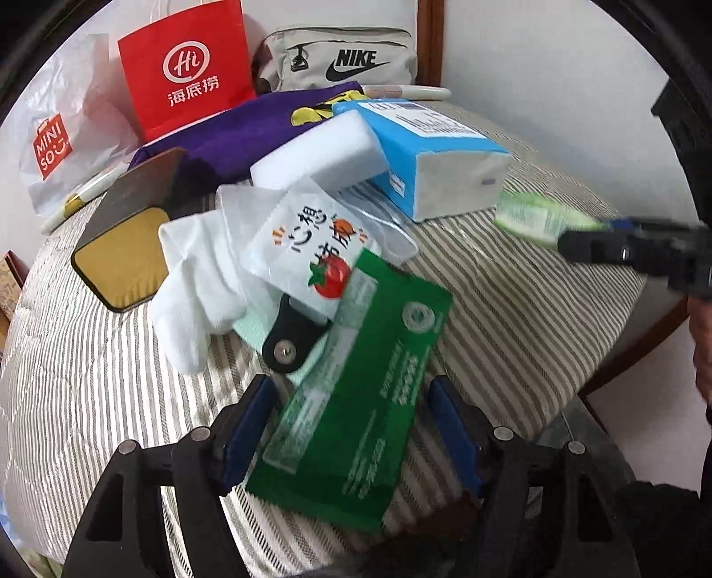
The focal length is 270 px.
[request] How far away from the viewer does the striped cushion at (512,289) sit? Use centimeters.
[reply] 15.4 cm
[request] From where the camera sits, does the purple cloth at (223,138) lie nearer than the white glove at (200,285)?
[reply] no
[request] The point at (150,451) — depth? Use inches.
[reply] 2.5 in
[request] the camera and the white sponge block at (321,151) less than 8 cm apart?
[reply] no
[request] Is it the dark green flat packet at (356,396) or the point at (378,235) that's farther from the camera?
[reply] the point at (378,235)
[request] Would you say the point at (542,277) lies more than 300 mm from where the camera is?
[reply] no
